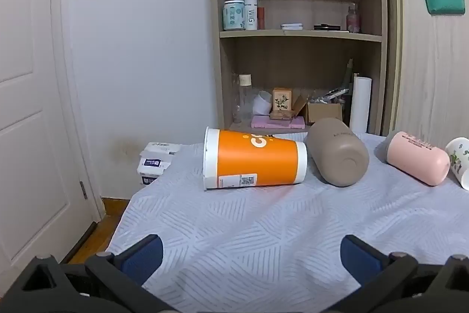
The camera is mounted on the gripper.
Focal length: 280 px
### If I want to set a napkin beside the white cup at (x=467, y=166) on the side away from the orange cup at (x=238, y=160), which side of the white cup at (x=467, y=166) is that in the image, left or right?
right

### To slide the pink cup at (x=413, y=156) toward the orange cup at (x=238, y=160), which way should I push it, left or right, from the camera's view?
left

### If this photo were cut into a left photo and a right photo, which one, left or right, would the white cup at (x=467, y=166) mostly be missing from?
left

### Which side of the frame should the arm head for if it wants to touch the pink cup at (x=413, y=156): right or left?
right

